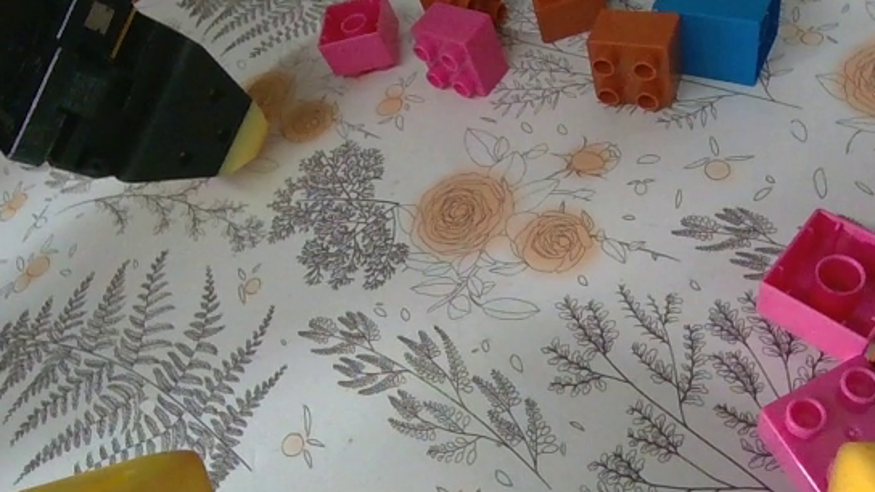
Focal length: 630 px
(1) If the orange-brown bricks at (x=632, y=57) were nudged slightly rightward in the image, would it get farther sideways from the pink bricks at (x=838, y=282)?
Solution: no
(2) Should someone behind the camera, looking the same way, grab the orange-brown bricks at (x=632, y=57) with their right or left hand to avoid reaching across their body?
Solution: right
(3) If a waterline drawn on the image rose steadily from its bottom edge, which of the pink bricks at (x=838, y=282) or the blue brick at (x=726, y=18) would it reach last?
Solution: the blue brick
